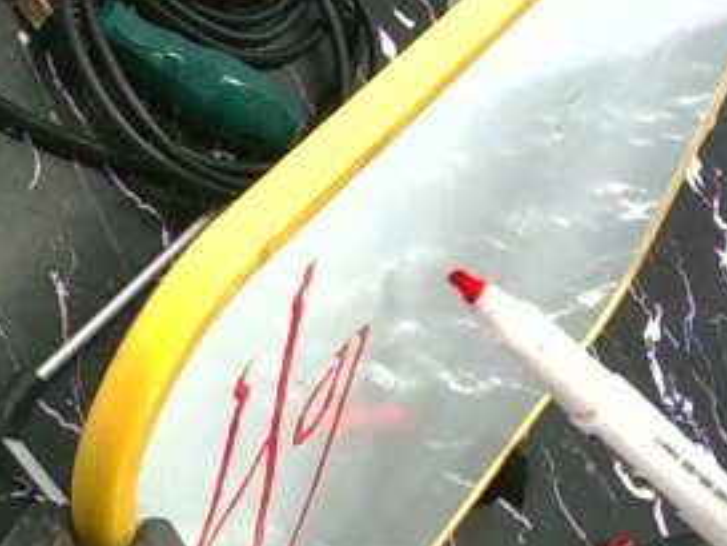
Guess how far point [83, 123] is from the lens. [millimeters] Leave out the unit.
410
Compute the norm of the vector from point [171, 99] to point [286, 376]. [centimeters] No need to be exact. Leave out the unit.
28
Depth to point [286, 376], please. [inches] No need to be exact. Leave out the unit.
6
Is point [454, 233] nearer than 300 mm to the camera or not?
Yes
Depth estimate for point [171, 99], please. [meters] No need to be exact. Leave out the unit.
0.43
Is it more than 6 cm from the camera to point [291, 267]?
Yes
